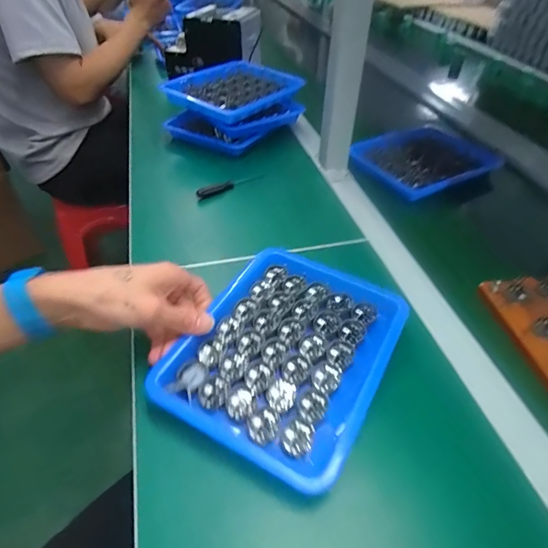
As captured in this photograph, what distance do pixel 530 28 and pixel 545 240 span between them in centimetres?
62.1

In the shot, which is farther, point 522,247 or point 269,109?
point 522,247

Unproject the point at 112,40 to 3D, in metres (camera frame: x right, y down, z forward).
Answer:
(-0.386, -0.560, 0.966)

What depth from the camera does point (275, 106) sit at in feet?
2.35

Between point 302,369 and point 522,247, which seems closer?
point 302,369

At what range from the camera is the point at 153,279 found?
0.36 m

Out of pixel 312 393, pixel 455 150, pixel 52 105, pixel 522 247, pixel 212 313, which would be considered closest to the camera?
pixel 312 393

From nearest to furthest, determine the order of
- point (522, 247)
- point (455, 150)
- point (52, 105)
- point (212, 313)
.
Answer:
1. point (212, 313)
2. point (455, 150)
3. point (52, 105)
4. point (522, 247)

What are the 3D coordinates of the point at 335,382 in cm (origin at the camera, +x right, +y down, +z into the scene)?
(5.4, 9.5, 35.4)

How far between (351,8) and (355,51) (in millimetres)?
51

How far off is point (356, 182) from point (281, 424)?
1.406 ft

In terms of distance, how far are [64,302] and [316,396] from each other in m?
0.22

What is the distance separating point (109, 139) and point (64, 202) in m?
0.25

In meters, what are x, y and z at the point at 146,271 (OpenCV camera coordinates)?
(-0.112, -0.002, 0.354)

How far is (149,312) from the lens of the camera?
1.095 feet

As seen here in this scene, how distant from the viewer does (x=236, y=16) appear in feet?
2.65

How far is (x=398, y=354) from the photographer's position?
0.43 m

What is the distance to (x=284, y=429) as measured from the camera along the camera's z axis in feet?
1.07

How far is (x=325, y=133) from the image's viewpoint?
24.33 inches

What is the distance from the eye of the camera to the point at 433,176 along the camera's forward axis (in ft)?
2.07

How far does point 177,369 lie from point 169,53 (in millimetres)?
760

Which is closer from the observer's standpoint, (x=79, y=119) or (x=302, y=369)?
(x=302, y=369)

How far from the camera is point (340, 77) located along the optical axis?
1.842ft
